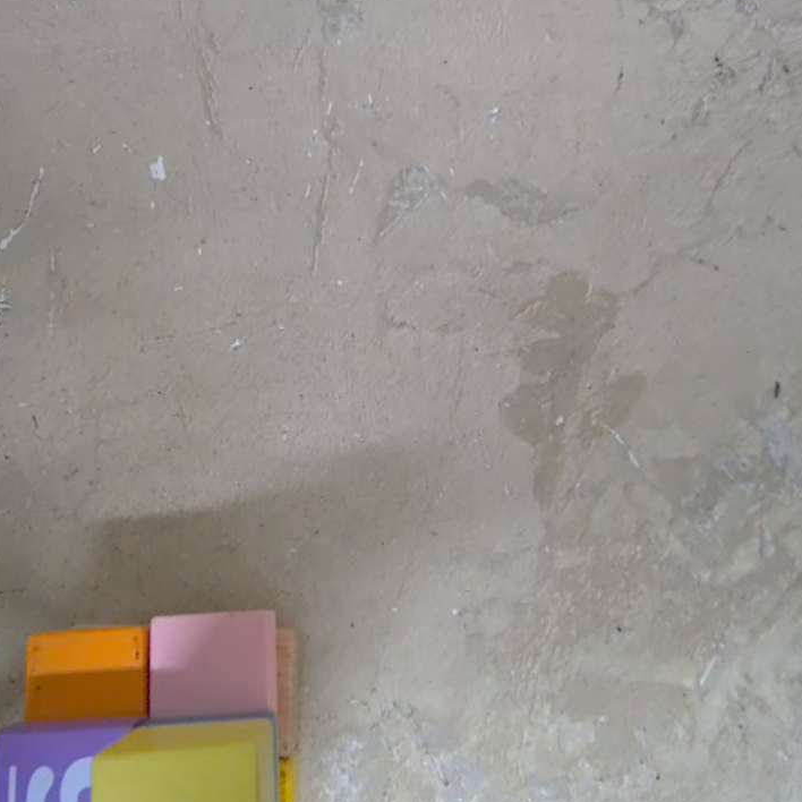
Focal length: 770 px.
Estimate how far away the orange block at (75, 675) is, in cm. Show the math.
Real size ≈ 2.9 cm
Edges: (26, 677), (147, 673)
Size in the image = √((147 − 26)² + (677 − 673)²) = 121 px
Depth = focal length × real size ÷ size in the image = 770 × 2.9 ÷ 121 = 18.5 cm
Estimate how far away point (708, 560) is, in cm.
23.7
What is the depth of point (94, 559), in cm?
23.4
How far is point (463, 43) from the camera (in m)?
0.279
